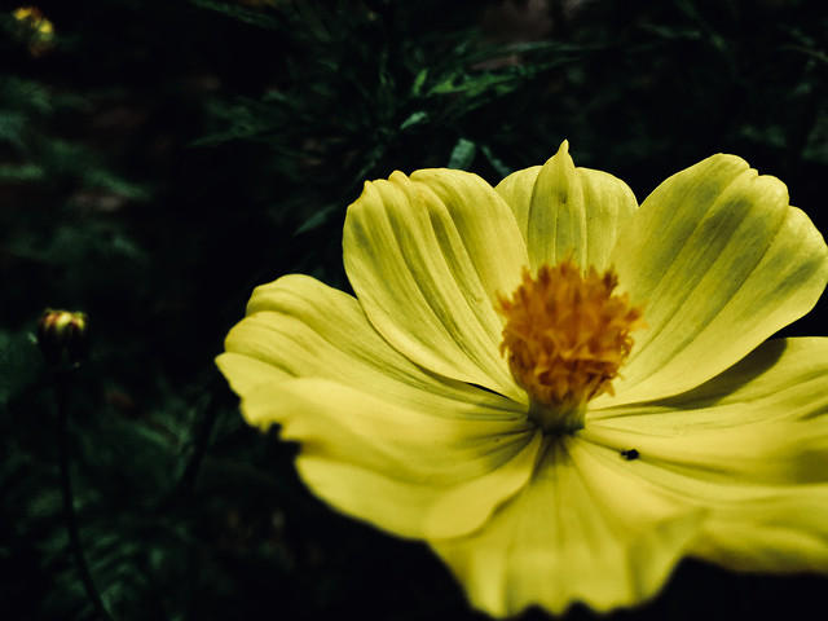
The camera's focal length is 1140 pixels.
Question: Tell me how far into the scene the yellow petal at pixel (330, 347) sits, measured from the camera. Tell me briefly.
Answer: 9.5 cm from the camera.

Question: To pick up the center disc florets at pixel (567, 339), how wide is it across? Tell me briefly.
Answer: About 1.1 cm, judging by the image.

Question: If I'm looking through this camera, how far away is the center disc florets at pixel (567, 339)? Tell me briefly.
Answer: About 9.6 cm.

